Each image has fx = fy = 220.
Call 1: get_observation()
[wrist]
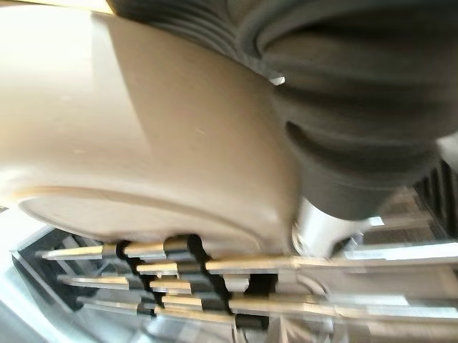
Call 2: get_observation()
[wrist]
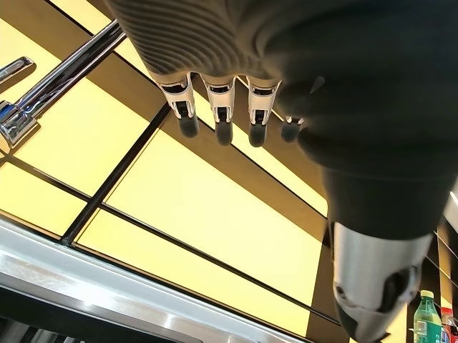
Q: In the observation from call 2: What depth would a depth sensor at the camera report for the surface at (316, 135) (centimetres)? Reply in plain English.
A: Approximately 6.4 cm.
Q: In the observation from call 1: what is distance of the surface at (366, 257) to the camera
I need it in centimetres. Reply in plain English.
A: I'd say 8.3 cm.
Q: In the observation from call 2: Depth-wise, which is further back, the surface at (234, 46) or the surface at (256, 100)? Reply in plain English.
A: The surface at (256, 100) is more distant.
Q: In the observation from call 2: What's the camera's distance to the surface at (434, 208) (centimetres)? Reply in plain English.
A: 6.2 cm, roughly.
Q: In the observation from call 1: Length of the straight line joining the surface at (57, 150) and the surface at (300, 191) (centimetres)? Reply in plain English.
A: Close to 7.9 cm.
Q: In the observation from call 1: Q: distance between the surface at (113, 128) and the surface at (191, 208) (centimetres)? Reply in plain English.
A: I get 3.7 cm.
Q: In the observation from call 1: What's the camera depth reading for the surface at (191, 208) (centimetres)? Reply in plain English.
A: I'd say 8.4 cm.
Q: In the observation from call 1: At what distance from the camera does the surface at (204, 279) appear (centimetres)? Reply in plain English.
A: 11.5 cm, roughly.
